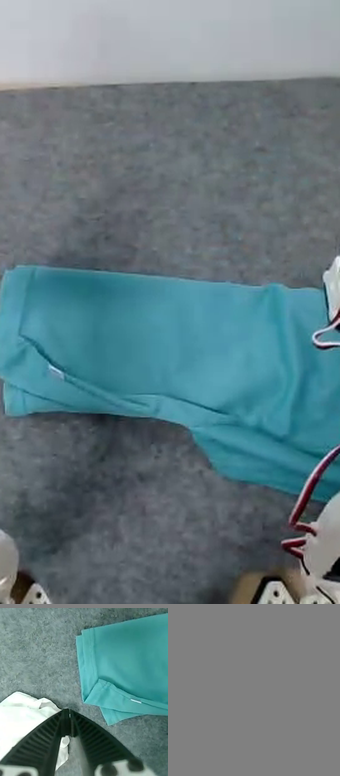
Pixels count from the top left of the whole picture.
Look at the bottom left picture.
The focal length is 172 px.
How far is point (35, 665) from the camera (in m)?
0.27
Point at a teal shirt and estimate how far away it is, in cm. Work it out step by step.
Pixel: (145, 672)
Edges: (138, 618), (148, 714)
Span in pixels = sqrt((148 - 138)**2 + (714 - 618)**2) = 97 px
True span ~ 13.7 cm
Depth = focal length * true span / span in pixels = 172 * 13.7 / 97 = 24.3 cm
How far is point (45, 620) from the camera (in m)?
0.26
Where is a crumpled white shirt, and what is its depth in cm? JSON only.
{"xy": [8, 726], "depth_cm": 25.2}
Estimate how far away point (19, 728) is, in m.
0.25
